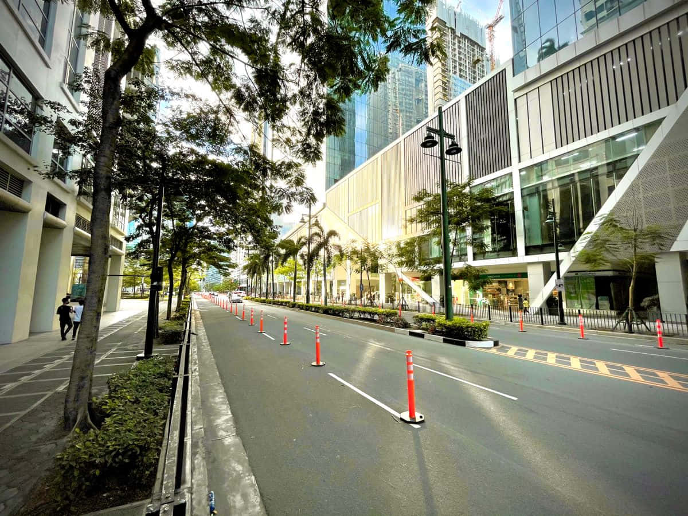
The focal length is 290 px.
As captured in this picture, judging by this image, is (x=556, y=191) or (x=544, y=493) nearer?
(x=544, y=493)

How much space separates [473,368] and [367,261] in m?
30.7

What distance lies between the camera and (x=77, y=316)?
12.8 m

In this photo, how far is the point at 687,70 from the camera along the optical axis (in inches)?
742

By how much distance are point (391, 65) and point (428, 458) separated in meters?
82.5

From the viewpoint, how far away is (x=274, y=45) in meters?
6.09

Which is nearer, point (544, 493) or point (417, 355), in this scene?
point (544, 493)

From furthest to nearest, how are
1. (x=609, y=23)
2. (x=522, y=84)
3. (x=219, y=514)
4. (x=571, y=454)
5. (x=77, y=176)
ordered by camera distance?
1. (x=522, y=84)
2. (x=609, y=23)
3. (x=77, y=176)
4. (x=571, y=454)
5. (x=219, y=514)

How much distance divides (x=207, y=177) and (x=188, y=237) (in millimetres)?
6090

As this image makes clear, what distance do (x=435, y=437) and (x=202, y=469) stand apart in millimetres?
3164

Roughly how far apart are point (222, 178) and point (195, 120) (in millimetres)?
1863

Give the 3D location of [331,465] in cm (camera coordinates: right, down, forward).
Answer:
(-16, 258, 366)

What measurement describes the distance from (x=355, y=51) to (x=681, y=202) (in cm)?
2475

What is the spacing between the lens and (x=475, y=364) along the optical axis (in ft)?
28.2

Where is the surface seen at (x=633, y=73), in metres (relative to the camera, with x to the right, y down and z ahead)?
(20.92, -13.30, 21.27)

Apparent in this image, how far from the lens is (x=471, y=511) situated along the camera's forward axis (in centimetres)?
288

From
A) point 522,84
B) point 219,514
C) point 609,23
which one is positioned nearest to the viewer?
point 219,514

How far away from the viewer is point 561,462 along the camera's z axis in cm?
370

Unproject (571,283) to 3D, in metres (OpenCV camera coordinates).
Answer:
(20.66, 2.31, 26.70)

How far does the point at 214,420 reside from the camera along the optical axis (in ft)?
16.5

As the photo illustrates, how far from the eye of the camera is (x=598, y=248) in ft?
63.8

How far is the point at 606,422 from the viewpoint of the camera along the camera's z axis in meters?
4.82

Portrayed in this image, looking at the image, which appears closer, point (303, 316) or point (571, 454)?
point (571, 454)
